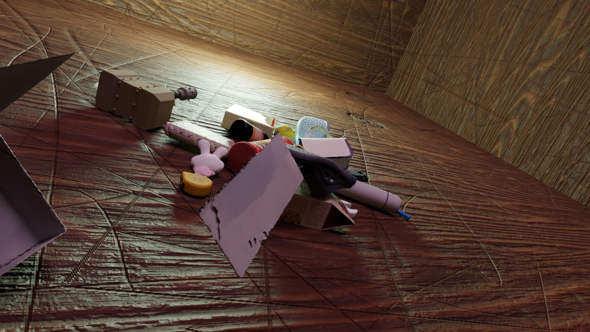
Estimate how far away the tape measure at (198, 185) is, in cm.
86.8
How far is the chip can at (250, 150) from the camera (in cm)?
109.8
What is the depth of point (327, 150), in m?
1.243
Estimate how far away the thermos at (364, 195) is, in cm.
115.2
